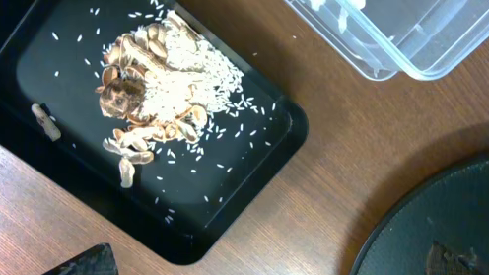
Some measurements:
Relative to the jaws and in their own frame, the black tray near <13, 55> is 23.8 centimeters left, 1.9 centimeters up and 22.4 centimeters forward.
